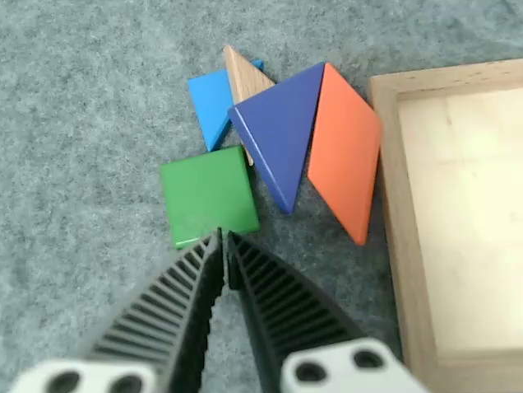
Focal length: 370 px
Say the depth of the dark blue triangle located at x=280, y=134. 143 mm.
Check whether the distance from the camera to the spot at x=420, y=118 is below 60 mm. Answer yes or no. No.
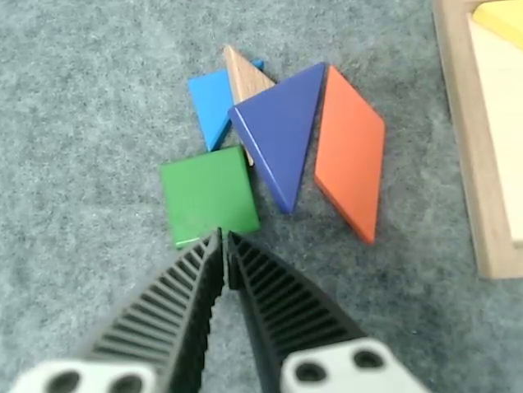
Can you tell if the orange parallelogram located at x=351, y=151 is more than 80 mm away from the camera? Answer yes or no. Yes.
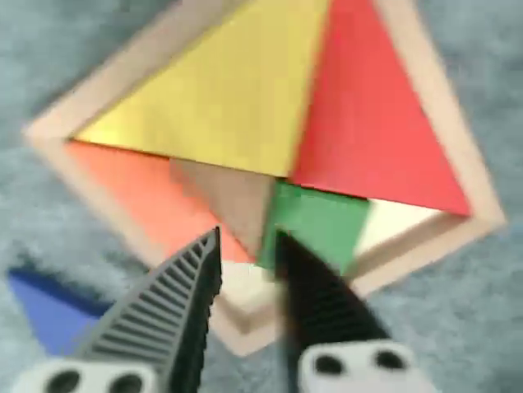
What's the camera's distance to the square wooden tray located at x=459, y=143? 123 mm.
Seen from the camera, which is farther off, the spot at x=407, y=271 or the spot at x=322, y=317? The spot at x=407, y=271.
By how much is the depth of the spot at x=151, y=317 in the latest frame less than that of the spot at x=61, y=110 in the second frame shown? 86 mm.
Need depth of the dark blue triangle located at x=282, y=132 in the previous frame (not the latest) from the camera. 144 mm.
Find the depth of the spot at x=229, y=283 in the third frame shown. 154 mm.
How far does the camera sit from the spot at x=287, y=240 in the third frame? 121 mm.
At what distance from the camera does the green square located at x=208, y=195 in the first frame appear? 141 mm.
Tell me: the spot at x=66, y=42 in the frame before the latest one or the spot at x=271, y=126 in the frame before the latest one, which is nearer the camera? The spot at x=271, y=126 in the frame before the latest one.
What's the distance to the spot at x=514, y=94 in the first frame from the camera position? 150 mm.
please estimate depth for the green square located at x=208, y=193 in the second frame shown 141 mm.
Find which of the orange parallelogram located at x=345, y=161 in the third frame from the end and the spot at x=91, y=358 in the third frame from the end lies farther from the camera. The orange parallelogram located at x=345, y=161 in the third frame from the end.
